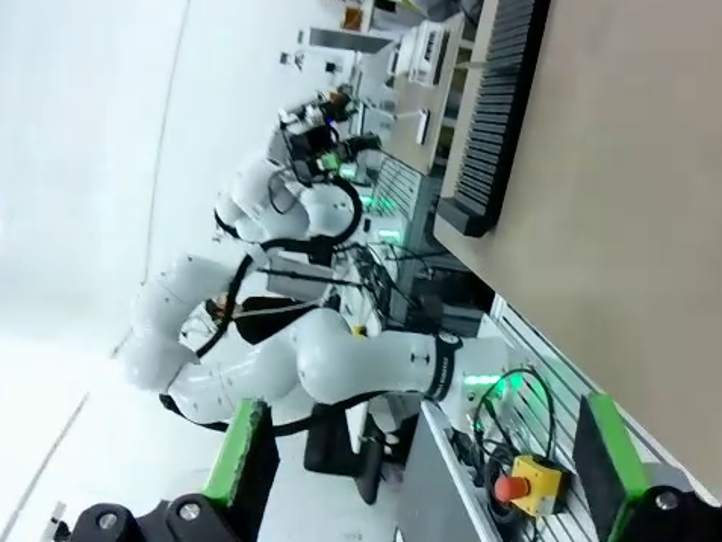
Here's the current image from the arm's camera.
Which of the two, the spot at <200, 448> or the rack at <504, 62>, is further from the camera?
the spot at <200, 448>
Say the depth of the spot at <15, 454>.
2.86m
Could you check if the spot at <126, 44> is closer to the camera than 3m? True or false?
false
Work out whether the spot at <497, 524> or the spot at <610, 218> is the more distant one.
the spot at <497, 524>
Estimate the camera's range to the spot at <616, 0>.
0.53m
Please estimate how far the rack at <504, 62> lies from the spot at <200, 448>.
3.47m
